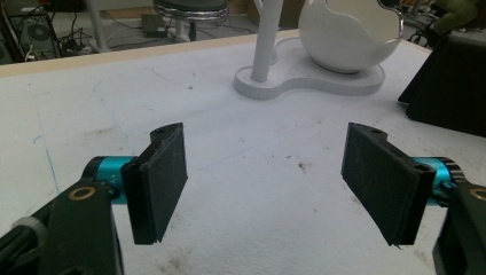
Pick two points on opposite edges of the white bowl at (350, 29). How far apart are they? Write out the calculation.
Real span ≈ 13.1 cm
Edges: (300, 36), (400, 36)
Span in the image = 400 − 300 = 100 px
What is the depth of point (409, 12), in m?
3.634
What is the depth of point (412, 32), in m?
3.210
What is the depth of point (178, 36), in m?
1.889
